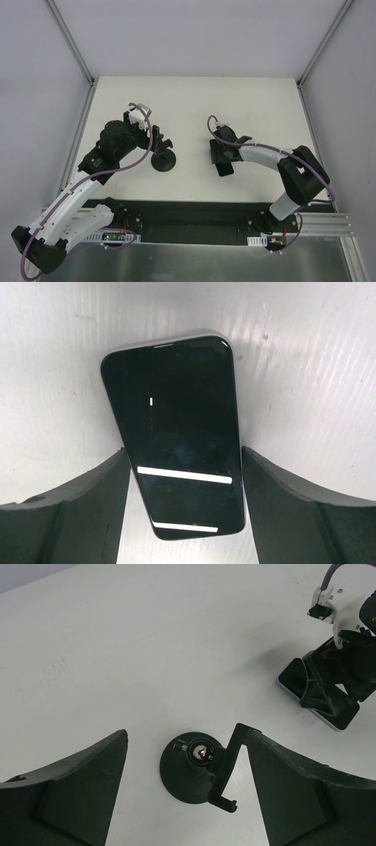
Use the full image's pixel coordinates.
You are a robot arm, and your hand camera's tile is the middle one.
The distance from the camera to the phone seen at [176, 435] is 5.4in.
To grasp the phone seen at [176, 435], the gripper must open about 2.8in.
